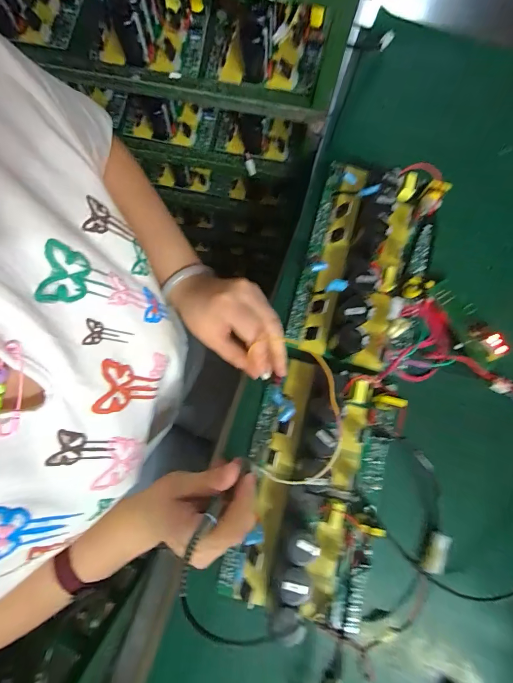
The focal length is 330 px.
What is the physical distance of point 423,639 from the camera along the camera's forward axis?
329 mm

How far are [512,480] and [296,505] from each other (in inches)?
9.18

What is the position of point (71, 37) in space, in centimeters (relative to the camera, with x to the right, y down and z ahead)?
(-24.2, -39.9, 43.3)

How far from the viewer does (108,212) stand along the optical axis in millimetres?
244

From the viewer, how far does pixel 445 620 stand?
1.111 feet

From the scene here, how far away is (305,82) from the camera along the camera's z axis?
16.69 inches

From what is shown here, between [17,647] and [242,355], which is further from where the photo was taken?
[17,647]

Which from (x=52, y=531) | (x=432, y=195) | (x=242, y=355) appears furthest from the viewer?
(x=432, y=195)

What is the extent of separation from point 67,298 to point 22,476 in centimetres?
12.4

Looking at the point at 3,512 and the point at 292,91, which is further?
the point at 292,91

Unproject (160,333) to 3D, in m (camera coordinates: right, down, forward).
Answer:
(-0.085, -0.007, 0.291)

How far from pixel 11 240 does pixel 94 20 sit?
0.456 metres

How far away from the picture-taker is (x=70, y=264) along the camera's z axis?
0.215 m

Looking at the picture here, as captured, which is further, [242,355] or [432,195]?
[432,195]

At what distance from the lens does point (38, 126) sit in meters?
0.204

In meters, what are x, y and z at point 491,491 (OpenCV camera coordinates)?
(0.248, 0.158, 0.350)

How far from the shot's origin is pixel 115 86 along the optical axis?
417 millimetres

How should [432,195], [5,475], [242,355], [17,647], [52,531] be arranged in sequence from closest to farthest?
[5,475] < [52,531] < [242,355] < [432,195] < [17,647]

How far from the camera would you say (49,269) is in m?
0.208

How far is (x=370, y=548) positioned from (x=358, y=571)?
24 mm

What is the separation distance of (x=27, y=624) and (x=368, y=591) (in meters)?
0.322

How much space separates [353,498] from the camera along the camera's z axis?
33.5 centimetres

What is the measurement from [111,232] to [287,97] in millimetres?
309
